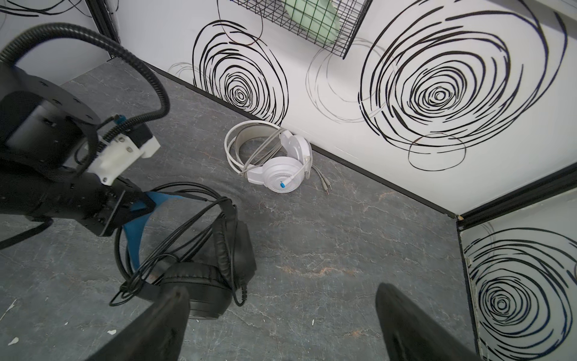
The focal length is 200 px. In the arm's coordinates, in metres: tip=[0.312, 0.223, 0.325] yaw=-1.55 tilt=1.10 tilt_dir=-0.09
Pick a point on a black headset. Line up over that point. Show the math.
Black headset: at (211, 283)
Spot straight below the gripper: (242, 323)
Gap right in the picture ≈ -0.050 m
Gap up in the picture ≈ 0.037 m
Picture right, in the arm's axes = (cos(yaw), sin(yaw)) = (cos(-1.55), sin(-1.55)) = (0.021, -1.000)
Picture up, in the arm's axes = (-sin(yaw), cos(yaw)) = (1.000, 0.021)
Move = gap right × picture right + gap up × picture up = -0.050 × (0.021, -1.000) + 0.037 × (1.000, 0.021) = (0.036, 0.051) m
Goal = tip + move = (0.312, 0.223) + (0.036, 0.051) = (0.348, 0.274) m
Distance to move = √(0.036² + 0.051²) = 0.062 m
Already lined up (within 0.02 m)? 0.062 ≥ 0.02, so no
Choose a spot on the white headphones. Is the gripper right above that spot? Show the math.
White headphones: at (283, 172)
Spot straight below the gripper: (242, 323)
Gap right in the picture ≈ 0.055 m
Gap up in the picture ≈ 0.244 m
Picture right, in the arm's axes = (cos(yaw), sin(yaw)) = (cos(-1.55), sin(-1.55)) = (0.021, -1.000)
Picture up, in the arm's axes = (-sin(yaw), cos(yaw)) = (1.000, 0.021)
Move = gap right × picture right + gap up × picture up = 0.055 × (0.021, -1.000) + 0.244 × (1.000, 0.021) = (0.245, -0.050) m
Goal = tip + move = (0.312, 0.223) + (0.245, -0.050) = (0.557, 0.173) m
Distance to move = √(0.245² + (-0.050)²) = 0.250 m
Lined up (within 0.02 m)? 0.250 ≥ 0.02, so no
